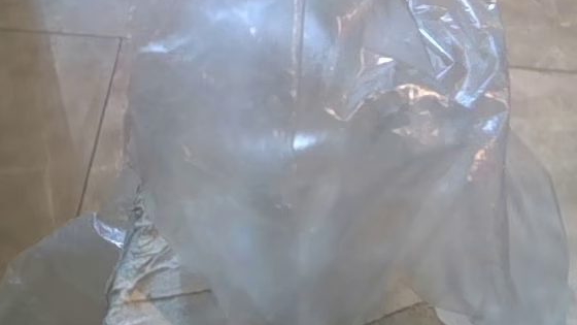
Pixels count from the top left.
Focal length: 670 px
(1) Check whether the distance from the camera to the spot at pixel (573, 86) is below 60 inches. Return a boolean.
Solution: True
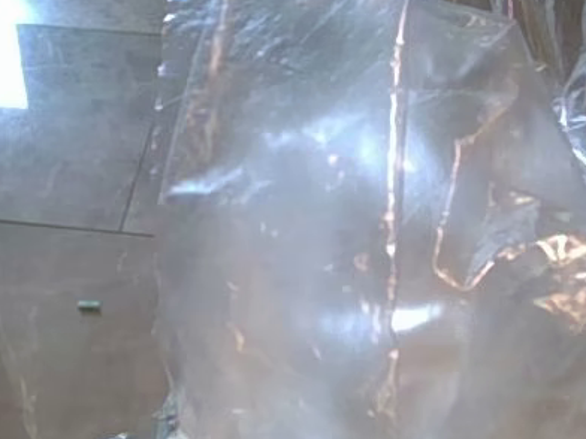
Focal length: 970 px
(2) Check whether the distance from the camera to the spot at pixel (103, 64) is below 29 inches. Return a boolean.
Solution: False
